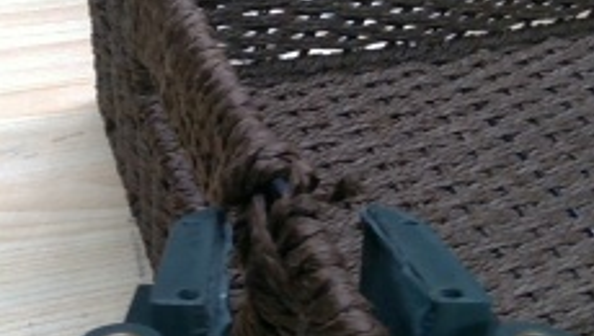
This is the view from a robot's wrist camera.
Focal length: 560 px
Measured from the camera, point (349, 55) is 294 millimetres away.
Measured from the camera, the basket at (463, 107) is 287 millimetres away.
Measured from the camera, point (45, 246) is 212 millimetres away.
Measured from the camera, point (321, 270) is 83 millimetres away.
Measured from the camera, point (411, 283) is 82 millimetres away.
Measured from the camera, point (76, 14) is 318 millimetres away.
